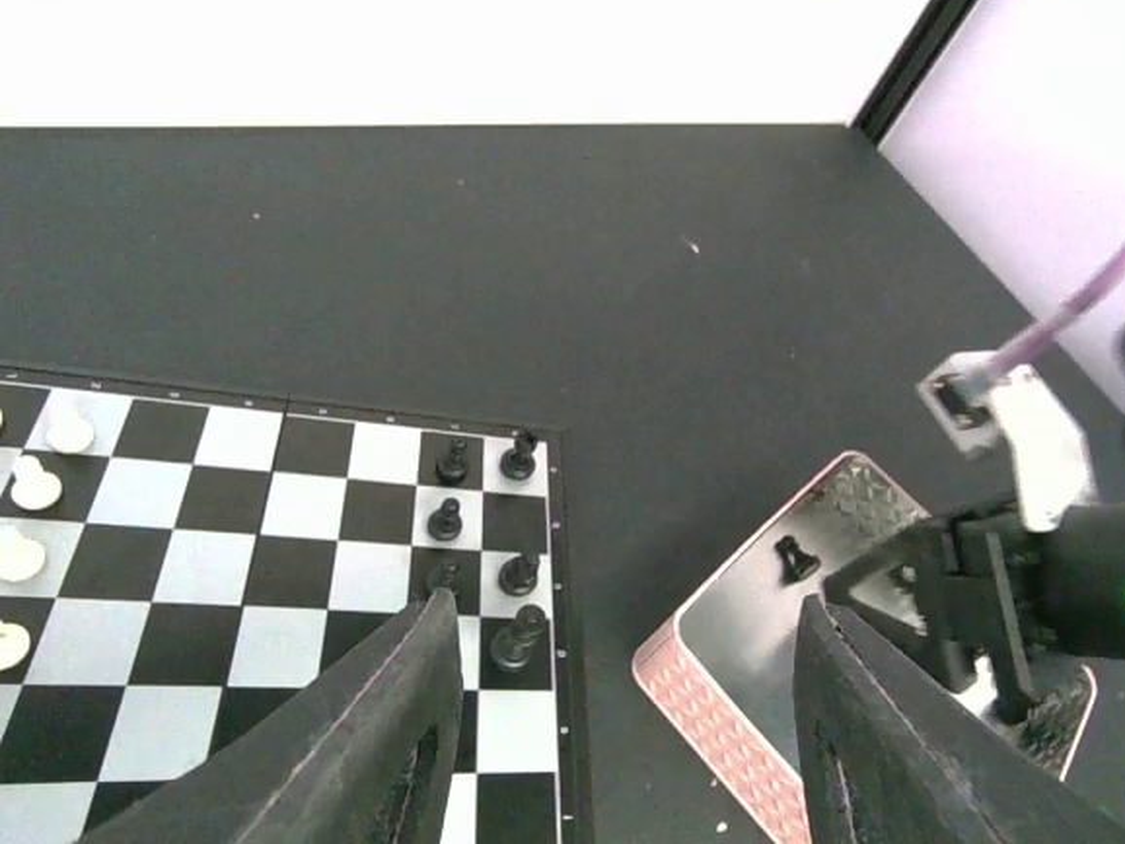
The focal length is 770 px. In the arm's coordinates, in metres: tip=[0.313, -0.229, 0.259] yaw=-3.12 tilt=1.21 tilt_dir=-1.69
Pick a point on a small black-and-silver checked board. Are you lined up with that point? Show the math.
Small black-and-silver checked board: at (230, 537)
Where the gripper would land if lowered vertically: below the image
Offset right in the image ≈ -0.096 m
Offset up in the image ≈ 0.124 m
Image right, in the arm's axes = (cos(yaw), sin(yaw)) = (cos(-3.12), sin(-3.12)) = (-1.000, -0.022)
Image up, in the arm's axes = (-sin(yaw), cos(yaw)) = (0.022, -1.000)
Move = offset right × image right + offset up × image up = -0.096 × (-1.000, -0.022) + 0.124 × (0.022, -1.000) = (0.099, -0.122) m
New position = tip + move = (0.313, -0.229) + (0.099, -0.122) = (0.412, -0.351) m
Distance to move = √(0.099² + (-0.122)²) = 0.157 m
Lined up (within 0.02 m)? 0.157 ≥ 0.02, so no
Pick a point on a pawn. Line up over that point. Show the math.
Pawn: at (36, 489)
Where the gripper would land if lowered vertically: below the image
Offset right in the image ≈ -0.170 m
Offset up in the image ≈ 0.127 m
Image right, in the arm's axes = (cos(yaw), sin(yaw)) = (cos(-3.12), sin(-3.12)) = (-1.000, -0.022)
Image up, in the arm's axes = (-sin(yaw), cos(yaw)) = (0.022, -1.000)
Move = offset right × image right + offset up × image up = -0.170 × (-1.000, -0.022) + 0.127 × (0.022, -1.000) = (0.173, -0.123) m
New position = tip + move = (0.313, -0.229) + (0.173, -0.123) = (0.486, -0.352) m
Distance to move = √(0.173² + (-0.123)²) = 0.212 m
Lined up before the move (within 0.02 m)? 0.212 ≥ 0.02, so no
